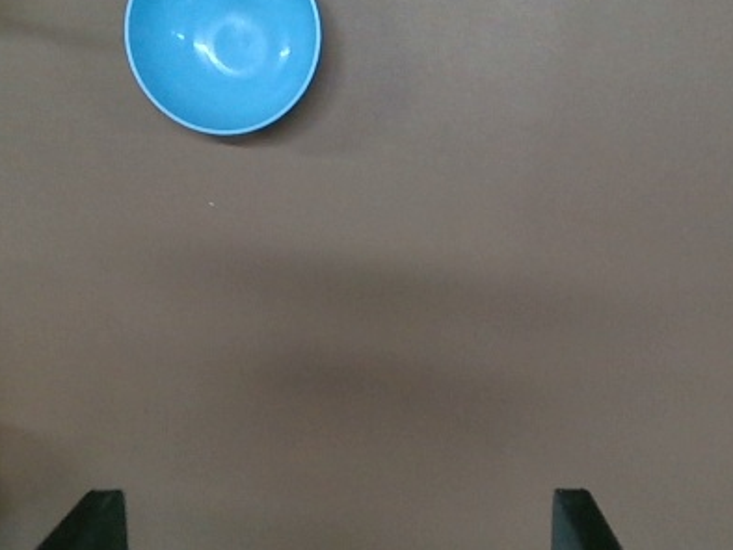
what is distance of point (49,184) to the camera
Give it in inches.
22.4 inches

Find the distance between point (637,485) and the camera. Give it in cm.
58.6 centimetres

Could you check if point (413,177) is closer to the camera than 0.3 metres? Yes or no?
No

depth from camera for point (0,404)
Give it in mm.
614 millimetres

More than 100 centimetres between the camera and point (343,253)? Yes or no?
No

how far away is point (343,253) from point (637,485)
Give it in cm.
30.4 centimetres

